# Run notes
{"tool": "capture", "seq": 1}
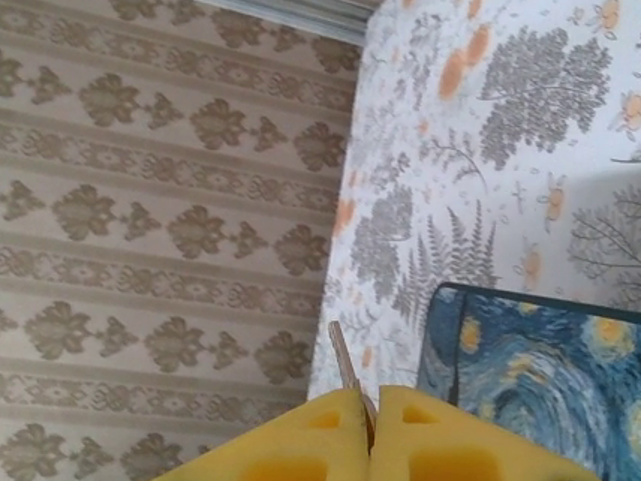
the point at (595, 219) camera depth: 260 mm
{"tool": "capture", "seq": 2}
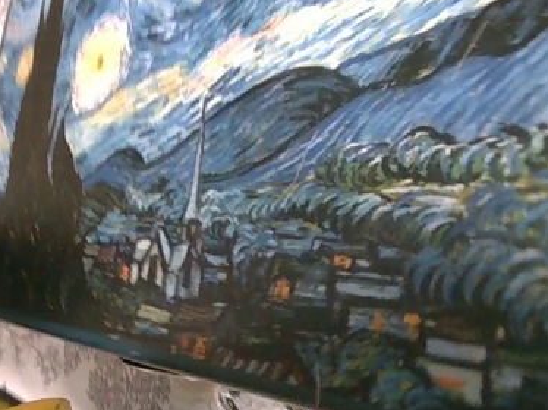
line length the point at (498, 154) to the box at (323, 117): 25 mm
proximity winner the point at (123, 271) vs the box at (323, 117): the box at (323, 117)
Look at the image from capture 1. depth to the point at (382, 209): 548 mm
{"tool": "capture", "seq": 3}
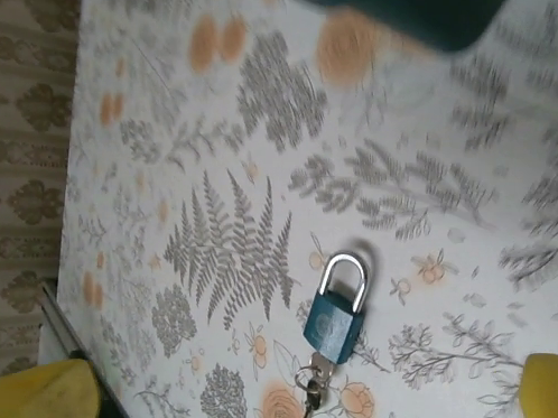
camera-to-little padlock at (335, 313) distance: 189 mm
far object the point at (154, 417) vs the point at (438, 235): the point at (154, 417)
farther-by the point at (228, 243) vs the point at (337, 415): 79 mm
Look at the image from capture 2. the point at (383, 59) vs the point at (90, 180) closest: the point at (383, 59)
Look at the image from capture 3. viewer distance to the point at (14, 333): 689 mm
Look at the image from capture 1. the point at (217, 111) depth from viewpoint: 764 mm
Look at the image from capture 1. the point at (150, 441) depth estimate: 743 mm
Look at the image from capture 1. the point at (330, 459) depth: 71 mm
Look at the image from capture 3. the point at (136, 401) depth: 387 mm
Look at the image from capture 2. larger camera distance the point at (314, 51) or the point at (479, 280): the point at (314, 51)
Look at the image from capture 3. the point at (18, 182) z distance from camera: 656 mm
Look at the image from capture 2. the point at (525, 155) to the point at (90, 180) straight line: 84 mm
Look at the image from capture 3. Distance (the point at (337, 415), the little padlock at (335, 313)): 49 mm
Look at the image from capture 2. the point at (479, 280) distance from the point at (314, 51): 41 mm
